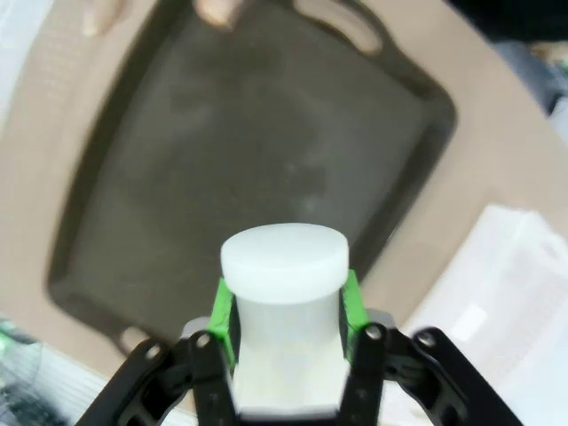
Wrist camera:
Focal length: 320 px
Query: How far off is the tray at pixel x=223, y=159 from whoever took this picture? Roughly is fine. It may not be in the frame, in which case answer can't see it.
Result: Maybe 28 centimeters.
Query: Tell me the distance between the spot at x=191, y=193 and the spot at x=439, y=126. Roughly is fine.
Result: 24 centimeters
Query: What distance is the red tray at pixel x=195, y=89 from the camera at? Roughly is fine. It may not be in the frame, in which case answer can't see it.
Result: can't see it
Query: Next, the distance between the spot at x=127, y=187 and the spot at x=122, y=127. Roughly is fine.
Result: roughly 6 centimeters
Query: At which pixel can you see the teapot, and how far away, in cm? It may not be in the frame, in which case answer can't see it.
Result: can't see it
